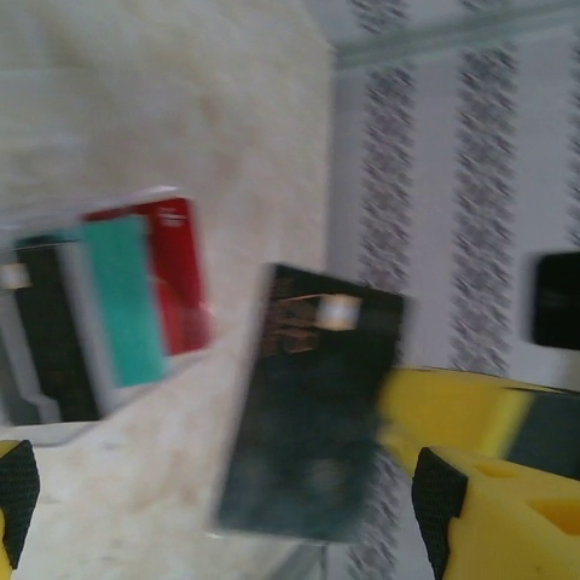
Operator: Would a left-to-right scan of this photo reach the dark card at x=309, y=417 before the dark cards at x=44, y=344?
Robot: No
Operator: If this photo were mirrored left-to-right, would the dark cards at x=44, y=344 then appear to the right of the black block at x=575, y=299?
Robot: Yes
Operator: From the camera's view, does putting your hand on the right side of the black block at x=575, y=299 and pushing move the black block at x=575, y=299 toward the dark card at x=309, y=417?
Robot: Yes
